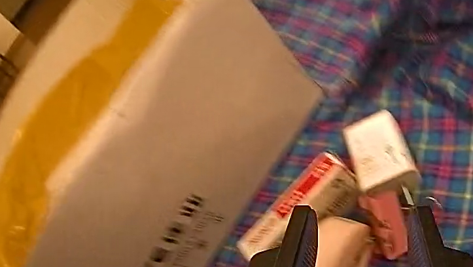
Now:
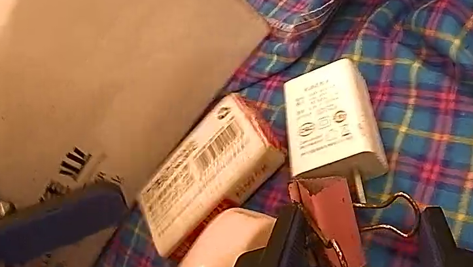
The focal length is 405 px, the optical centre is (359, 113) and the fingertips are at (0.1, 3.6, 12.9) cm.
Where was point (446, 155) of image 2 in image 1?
[453, 159]
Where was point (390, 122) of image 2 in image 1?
[413, 143]
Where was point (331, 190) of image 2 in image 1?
[385, 199]
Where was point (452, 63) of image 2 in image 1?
[450, 100]
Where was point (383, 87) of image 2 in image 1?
[405, 121]
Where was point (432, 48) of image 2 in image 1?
[436, 91]
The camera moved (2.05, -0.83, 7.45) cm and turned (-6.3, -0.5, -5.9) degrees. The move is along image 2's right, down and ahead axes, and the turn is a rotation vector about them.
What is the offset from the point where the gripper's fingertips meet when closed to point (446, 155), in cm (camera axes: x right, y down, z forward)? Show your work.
Same point in image 1: (453, 159)
Lens distortion: small
With the camera's turn undone = (453, 159) rotated by (6.3, 0.5, 5.9) degrees = (453, 124)
Shift in y = 124 - 155 = -31 px
Pixels from centre = 124 - 113 = 11 px
Depth = (focal length * move down - pixels from centre * move ahead) / shift = (405 * (-0.83) - 11 * 7.45) / (-31) = (-336.15 - 81.95) / (-31) = -418.1 / (-31) = 13.5 cm
Right of the camera = (x - centre x) * depth / focal length = (446 - 359) * 13.5 / 405 = 2.9 cm
Down from the camera = (y - centre y) * depth / focal length = (155 - 113) * 13.5 / 405 = 1.4 cm
From the fingertips = (right, down, depth) - fingertips = (2.9, 1.4, 13.5) - (0.1, 3.6, 12.9) = (2.8, -2.2, 0.6) cm
Between the fingers? no
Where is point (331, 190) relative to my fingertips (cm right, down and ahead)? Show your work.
Same point in image 1: (385, 199)
Lens distortion: small
With the camera's turn undone = (385, 199) rotated by (6.3, 0.5, 5.9) degrees = (382, 156)
Shift in x = 382 - 331 = 51 px
Pixels from centre = 382 - 359 = 23 px
Depth = (focal length * move right - pixels from centre * move ahead) / shift = (405 * 2.05 - 23 * 7.45) / 51 = (830.25 - 171.35) / 51 = 658.9 / 51 = 12.9 cm
Right of the camera = (x - centre x) * depth / focal length = (331 - 359) * 12.9 / 405 = -0.9 cm
Down from the camera = (y - centre y) * depth / focal length = (190 - 113) * 12.9 / 405 = 2.5 cm
From the fingertips = (right, down, depth) - fingertips = (-0.9, 2.5, 12.9) - (0.1, 3.6, 12.9) = (-1.0, -1.1, 0.0) cm
Between the fingers? maybe
